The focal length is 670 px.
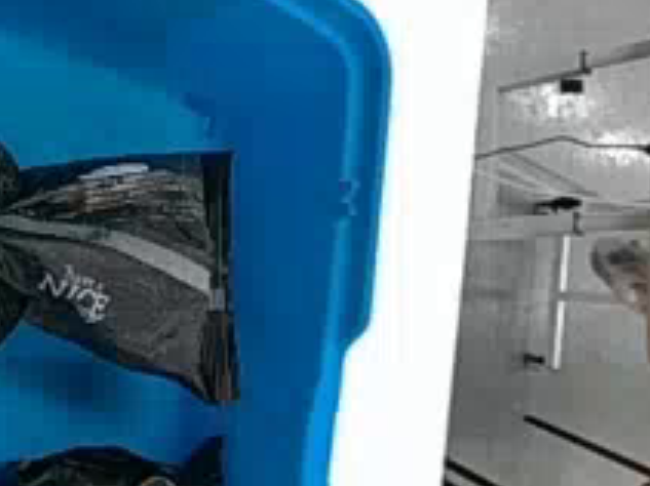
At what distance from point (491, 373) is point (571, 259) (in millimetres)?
553

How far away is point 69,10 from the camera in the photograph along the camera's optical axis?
21.9cm

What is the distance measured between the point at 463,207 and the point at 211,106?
0.213m

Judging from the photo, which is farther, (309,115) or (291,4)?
(309,115)

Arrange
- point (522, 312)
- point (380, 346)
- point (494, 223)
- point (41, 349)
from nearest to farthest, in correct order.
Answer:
1. point (41, 349)
2. point (380, 346)
3. point (494, 223)
4. point (522, 312)

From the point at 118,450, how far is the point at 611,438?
8.893 feet

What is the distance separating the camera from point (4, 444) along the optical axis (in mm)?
212

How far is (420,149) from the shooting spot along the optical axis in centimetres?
40.6

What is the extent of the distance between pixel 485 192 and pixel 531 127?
1.129 metres

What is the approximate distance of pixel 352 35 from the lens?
0.817ft

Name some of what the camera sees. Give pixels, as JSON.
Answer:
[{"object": "pinched package", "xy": [115, 266]}]

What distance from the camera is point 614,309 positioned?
2625 mm

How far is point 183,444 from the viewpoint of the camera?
0.262 m

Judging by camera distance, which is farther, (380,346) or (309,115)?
(380,346)

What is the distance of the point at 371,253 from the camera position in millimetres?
248

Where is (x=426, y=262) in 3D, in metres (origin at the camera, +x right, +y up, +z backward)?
(0.059, -0.012, -0.410)

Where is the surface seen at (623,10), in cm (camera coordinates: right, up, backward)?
(115.3, 91.1, -276.1)

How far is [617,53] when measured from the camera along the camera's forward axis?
3.608 feet
